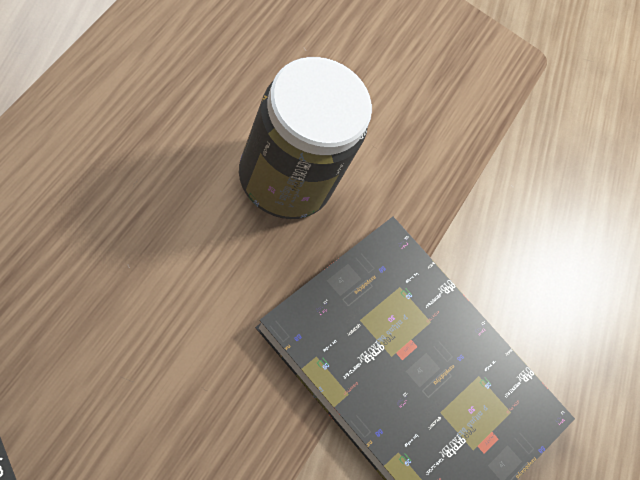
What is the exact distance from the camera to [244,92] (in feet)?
2.41

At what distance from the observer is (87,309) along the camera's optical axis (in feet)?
2.08

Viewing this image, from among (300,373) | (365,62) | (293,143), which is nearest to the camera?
(293,143)

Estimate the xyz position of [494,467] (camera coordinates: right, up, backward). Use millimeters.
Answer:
(122, -159, -642)

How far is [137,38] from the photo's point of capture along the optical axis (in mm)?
729

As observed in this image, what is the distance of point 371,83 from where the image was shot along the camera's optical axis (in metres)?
0.77

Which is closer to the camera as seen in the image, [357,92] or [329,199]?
[357,92]

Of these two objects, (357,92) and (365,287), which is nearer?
(357,92)

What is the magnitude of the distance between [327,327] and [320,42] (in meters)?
0.26

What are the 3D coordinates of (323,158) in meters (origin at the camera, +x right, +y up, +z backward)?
(0.002, 0.054, -0.613)

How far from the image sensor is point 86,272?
0.64 m

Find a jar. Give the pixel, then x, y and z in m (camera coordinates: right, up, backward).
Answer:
(304,137), at (-0.010, 0.067, -0.595)

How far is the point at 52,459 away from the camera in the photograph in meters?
0.59

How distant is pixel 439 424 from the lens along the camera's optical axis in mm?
645

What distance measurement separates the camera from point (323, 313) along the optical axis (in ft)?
2.15

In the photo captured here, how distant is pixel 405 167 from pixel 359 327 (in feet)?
0.51

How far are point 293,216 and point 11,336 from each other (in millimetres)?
217

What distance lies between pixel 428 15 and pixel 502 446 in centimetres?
38.4
